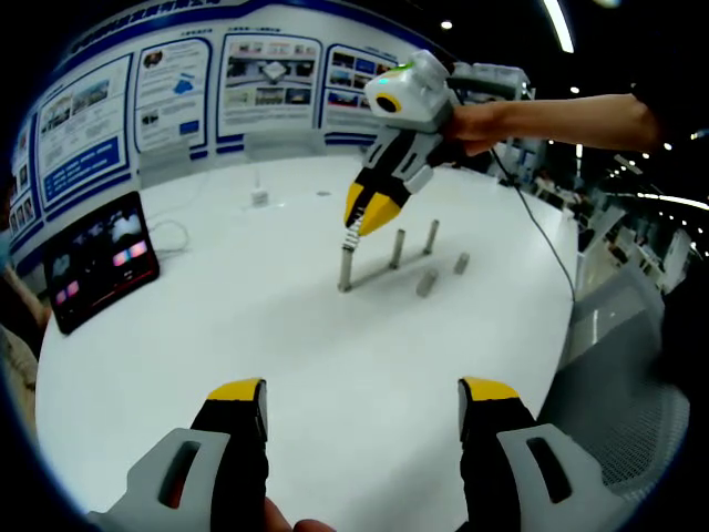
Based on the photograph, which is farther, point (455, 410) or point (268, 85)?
point (268, 85)

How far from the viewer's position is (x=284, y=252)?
0.336 metres

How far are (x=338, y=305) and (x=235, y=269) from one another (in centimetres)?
15.4

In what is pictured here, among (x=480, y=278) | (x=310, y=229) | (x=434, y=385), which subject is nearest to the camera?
(x=434, y=385)

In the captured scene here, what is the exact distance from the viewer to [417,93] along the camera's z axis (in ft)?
0.516

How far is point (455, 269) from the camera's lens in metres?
0.340

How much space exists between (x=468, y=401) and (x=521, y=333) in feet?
0.778

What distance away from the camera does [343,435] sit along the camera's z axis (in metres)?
0.146

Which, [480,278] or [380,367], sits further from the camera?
[480,278]

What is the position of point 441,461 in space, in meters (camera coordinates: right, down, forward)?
(0.063, 0.145, 0.129)

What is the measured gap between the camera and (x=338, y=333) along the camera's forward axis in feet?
0.752

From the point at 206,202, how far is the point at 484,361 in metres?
0.648

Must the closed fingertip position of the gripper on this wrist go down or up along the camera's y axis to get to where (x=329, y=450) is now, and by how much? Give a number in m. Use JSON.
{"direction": "down", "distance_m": 0.071}

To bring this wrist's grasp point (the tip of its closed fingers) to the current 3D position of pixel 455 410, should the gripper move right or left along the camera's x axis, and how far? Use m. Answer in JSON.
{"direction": "right", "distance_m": 0.081}

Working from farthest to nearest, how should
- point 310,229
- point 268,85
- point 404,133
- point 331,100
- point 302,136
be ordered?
point 331,100
point 268,85
point 302,136
point 310,229
point 404,133

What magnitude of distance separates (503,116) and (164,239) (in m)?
0.571

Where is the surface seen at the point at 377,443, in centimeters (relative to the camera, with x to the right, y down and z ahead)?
(1.4, 12.9, 14.2)

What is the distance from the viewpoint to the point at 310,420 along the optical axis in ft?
0.501

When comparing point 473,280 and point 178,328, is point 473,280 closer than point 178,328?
No

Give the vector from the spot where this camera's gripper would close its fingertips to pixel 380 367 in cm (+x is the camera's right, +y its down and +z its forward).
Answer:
(1.6, 2.8, 8.5)

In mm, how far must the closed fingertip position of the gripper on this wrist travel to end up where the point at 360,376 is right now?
83

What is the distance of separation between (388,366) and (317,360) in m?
0.065

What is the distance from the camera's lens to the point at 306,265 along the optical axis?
0.315 meters

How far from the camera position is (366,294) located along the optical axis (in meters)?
0.281

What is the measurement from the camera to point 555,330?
25.0 cm

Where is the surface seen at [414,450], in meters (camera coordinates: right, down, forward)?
(0.042, 0.136, 0.138)

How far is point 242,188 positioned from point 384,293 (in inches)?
20.93
